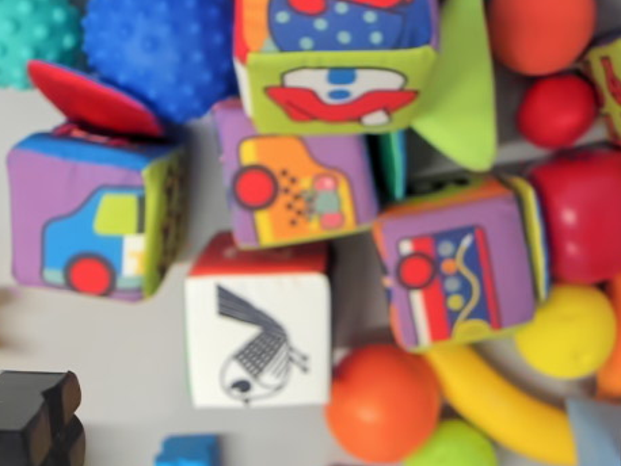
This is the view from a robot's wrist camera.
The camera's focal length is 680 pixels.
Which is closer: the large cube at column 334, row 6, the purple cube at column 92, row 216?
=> large cube
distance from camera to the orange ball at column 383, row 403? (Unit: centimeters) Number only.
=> 41.1
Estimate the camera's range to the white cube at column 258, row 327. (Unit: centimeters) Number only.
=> 38.6
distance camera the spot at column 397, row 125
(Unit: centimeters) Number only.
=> 32.9
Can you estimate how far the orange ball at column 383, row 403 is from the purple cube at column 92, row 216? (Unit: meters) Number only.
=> 0.187
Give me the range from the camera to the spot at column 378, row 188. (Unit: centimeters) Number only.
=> 40.0
